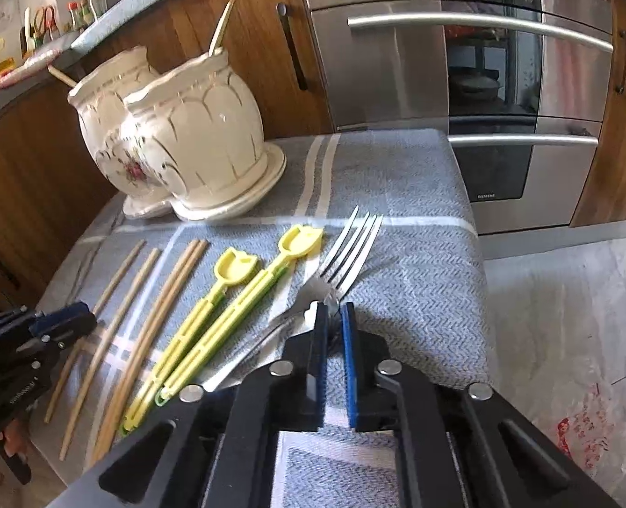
Query: Is a steel fork visible?
Result: yep
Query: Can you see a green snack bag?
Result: nope
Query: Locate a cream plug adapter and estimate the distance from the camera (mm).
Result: I can't answer that: there isn't a cream plug adapter in the photo.
